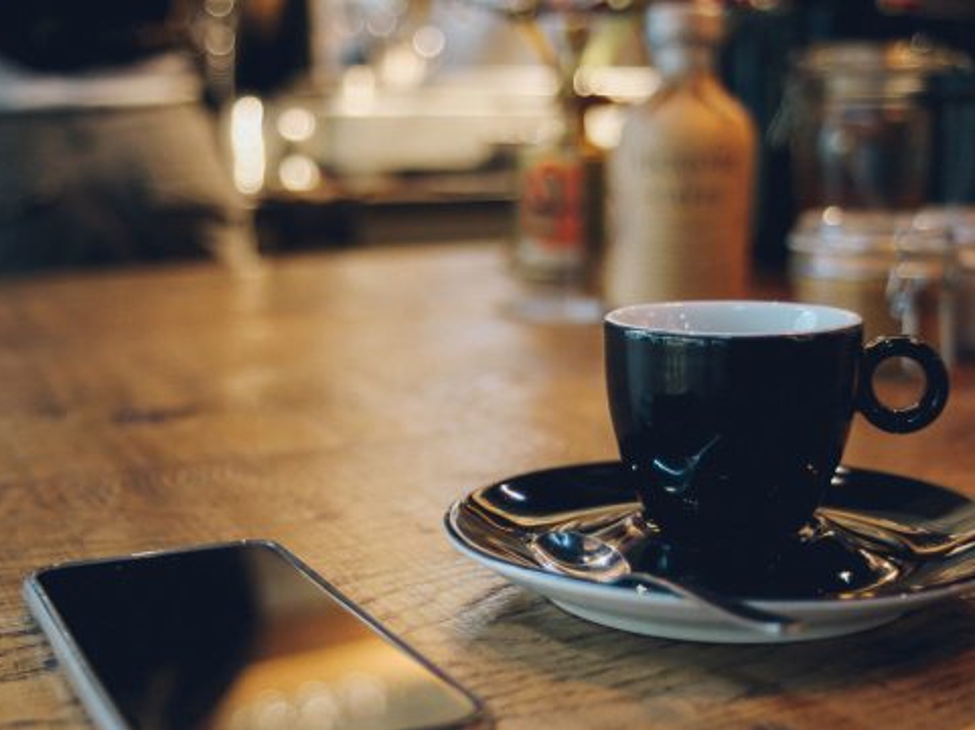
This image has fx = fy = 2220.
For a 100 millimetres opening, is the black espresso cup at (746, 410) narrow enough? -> Yep
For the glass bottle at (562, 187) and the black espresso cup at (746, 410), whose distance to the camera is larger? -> The glass bottle
